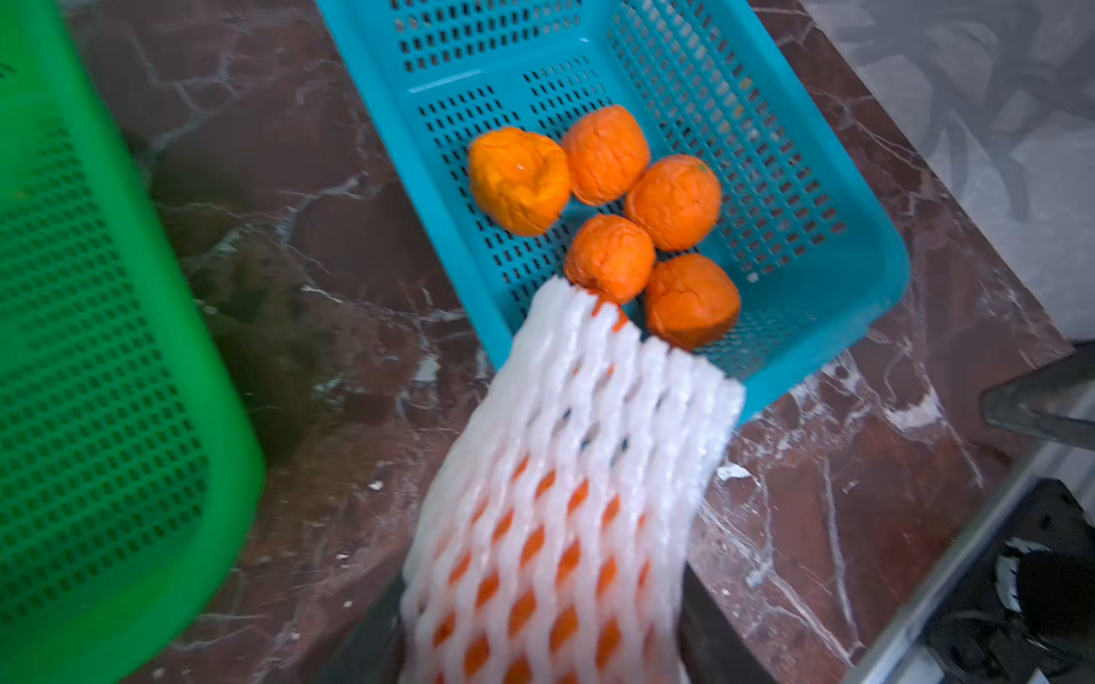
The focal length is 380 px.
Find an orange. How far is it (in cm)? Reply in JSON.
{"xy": [519, 172], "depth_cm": 26.5}
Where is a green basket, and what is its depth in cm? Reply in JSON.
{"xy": [131, 457], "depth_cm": 22.6}
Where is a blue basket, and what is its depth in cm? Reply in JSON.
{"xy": [458, 67], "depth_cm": 32.3}
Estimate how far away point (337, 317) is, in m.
0.272
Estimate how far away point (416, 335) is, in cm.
27.9
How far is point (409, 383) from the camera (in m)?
0.270
